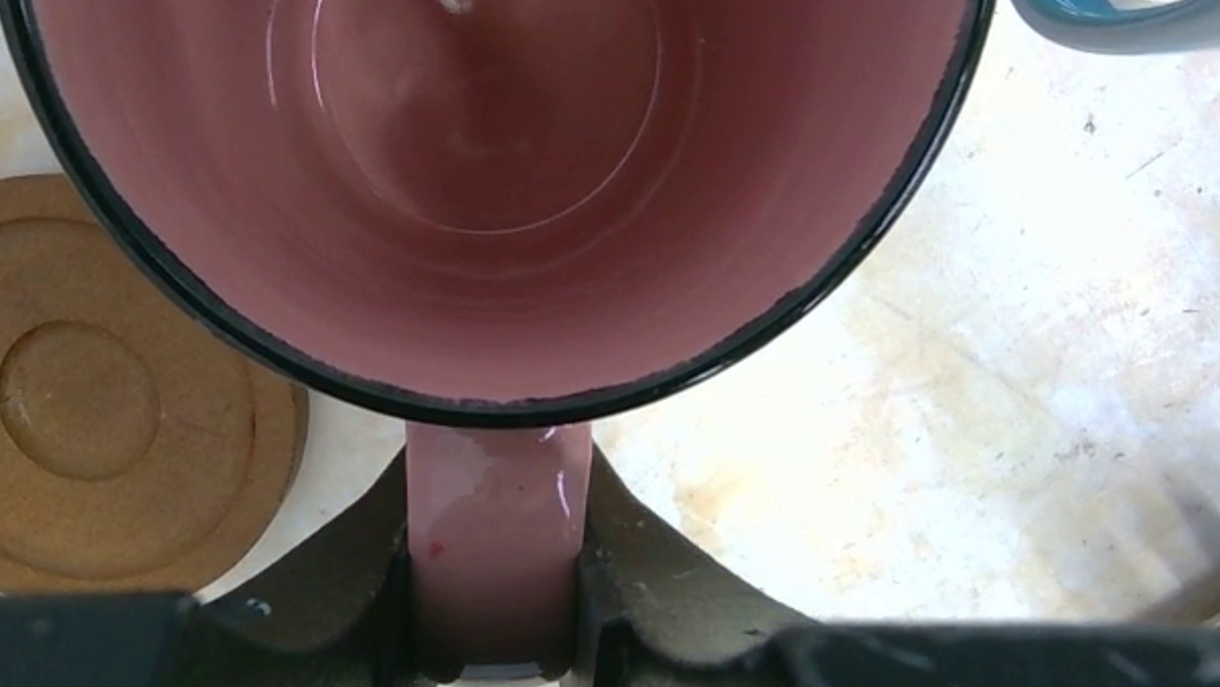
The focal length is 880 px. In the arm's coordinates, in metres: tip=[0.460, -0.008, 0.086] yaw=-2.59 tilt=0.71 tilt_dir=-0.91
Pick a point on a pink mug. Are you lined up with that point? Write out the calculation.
Pink mug: pixel (495, 108)
Where the gripper would land, going straight down: (501, 446)
Gap right in the picture ≈ -0.003 m
Gap up in the picture ≈ 0.057 m
Picture right, in the arm's axes = (cos(yaw), sin(yaw)) = (cos(-2.59), sin(-2.59)) = (-0.852, -0.524)
Picture up, in the arm's axes = (-sin(yaw), cos(yaw)) = (0.524, -0.852)
Move = gap right × picture right + gap up × picture up = -0.003 × (-0.852, -0.524) + 0.057 × (0.524, -0.852) = (0.032, -0.047) m
Target = tip + move = (0.460, -0.008) + (0.032, -0.047) = (0.492, -0.055) m
Distance to move = √(0.032² + (-0.047)²) = 0.057 m
Lined up (within 0.02 m)? 0.057 ≥ 0.02, so no
